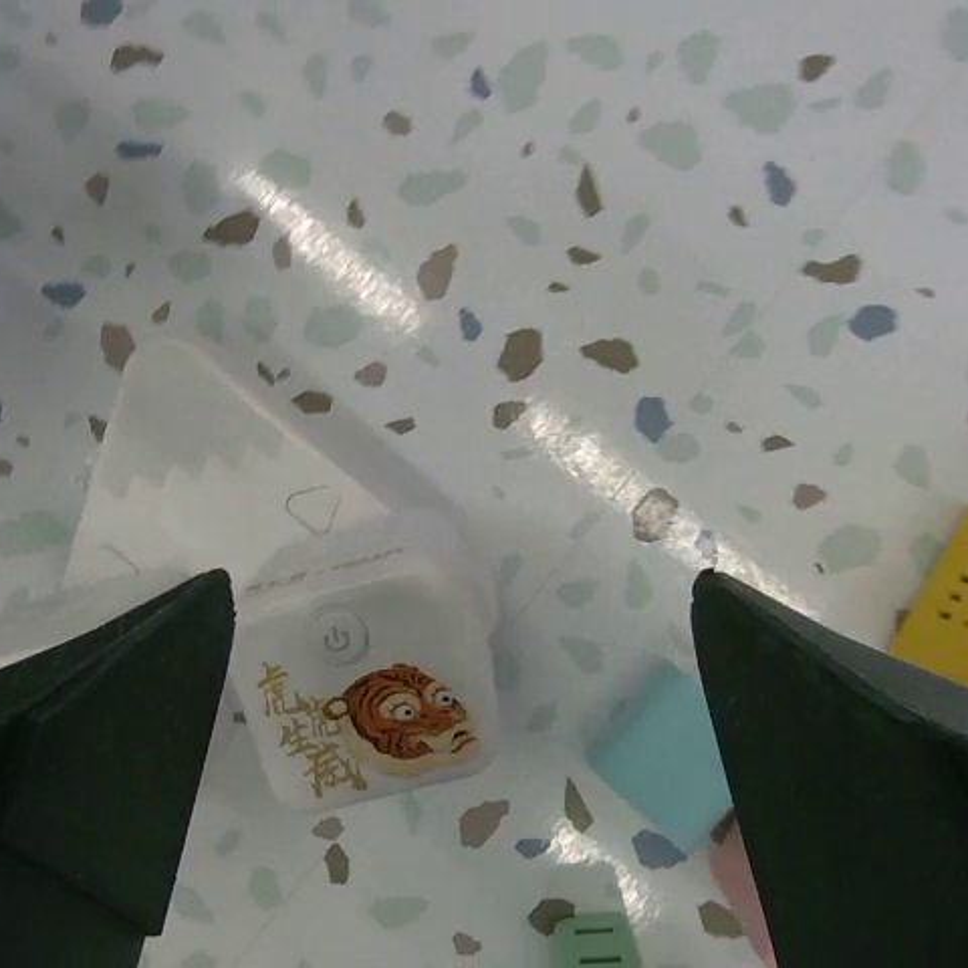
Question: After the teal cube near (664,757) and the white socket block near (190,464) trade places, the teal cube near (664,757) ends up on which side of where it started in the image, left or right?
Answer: left

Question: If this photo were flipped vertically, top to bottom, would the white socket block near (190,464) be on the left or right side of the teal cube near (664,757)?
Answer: left

